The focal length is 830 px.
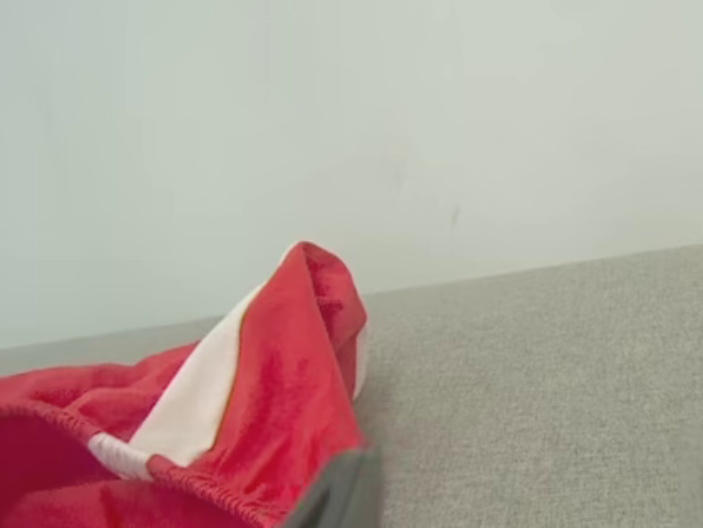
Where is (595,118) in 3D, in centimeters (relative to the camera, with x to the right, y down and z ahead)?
(16.6, -10.2, 56.7)

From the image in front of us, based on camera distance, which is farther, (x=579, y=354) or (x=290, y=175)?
(x=290, y=175)

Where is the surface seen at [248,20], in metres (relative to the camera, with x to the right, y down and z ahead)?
(-0.061, -0.156, 0.620)

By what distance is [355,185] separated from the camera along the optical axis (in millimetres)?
635

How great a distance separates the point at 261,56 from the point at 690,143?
29.7cm

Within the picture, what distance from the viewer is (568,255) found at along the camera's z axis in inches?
23.71

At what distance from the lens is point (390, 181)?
626 mm

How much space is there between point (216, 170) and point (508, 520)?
1.525 feet

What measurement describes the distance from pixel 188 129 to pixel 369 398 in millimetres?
364

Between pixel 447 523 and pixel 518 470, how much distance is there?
0.03 metres

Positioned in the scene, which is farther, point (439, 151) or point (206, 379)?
point (439, 151)

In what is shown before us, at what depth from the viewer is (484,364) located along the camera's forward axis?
342 millimetres

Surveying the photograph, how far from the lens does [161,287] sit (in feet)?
2.32

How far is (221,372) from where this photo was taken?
0.28 m

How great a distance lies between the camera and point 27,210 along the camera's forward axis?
718mm

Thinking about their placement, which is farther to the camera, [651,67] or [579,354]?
[651,67]

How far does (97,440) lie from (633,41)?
43.5 cm

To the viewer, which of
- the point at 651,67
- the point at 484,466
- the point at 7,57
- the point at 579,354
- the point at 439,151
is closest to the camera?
the point at 484,466

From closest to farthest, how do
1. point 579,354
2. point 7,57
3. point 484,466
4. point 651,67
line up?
point 484,466
point 579,354
point 651,67
point 7,57

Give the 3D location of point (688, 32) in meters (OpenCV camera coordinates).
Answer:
(0.217, -0.153, 0.531)

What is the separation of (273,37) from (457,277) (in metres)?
0.20

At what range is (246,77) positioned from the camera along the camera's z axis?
63.3 cm

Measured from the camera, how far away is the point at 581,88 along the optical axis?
56.5 centimetres
